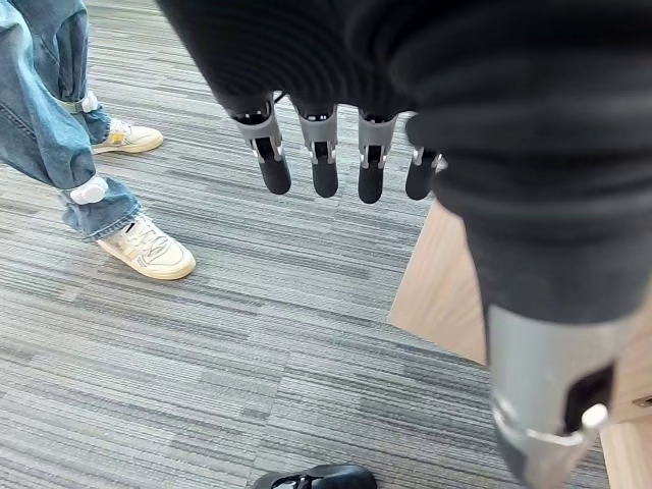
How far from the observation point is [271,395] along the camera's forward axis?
519mm

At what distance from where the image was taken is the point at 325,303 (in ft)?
2.051

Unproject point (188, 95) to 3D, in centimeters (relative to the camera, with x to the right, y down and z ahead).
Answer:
(-47.7, -55.9, 106.0)

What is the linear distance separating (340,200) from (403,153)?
0.621ft

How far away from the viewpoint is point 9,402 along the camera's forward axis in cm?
50.1

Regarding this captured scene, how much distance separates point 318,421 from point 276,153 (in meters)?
0.465

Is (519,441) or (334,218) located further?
(334,218)

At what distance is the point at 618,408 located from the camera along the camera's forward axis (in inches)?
19.31

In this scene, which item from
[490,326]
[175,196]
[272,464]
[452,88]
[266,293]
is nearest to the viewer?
[452,88]

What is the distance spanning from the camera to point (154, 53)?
48.43 inches

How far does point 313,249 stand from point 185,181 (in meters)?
0.398

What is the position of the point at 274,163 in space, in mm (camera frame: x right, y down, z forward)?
(-28, -47, 149)

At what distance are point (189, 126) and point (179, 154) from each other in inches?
5.14

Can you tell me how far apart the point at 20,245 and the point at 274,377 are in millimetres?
635

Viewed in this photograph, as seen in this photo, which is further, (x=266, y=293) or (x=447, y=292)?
(x=266, y=293)

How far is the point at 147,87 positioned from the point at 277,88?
1.306 m

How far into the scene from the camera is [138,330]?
22.69 inches

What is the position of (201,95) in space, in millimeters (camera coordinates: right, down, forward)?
(-438, -560, 1063)

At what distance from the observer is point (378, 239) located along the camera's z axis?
73.0cm

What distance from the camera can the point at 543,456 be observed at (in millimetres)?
76

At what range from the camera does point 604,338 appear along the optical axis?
0.060 meters

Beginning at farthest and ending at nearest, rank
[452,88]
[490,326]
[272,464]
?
1. [272,464]
2. [490,326]
3. [452,88]
